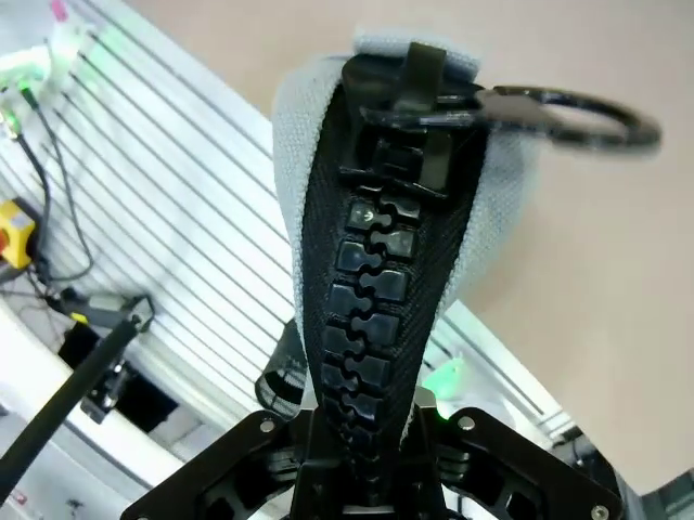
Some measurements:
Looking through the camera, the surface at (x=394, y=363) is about 77mm away.
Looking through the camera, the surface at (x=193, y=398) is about 575mm away.
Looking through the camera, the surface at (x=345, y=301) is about 77mm away.
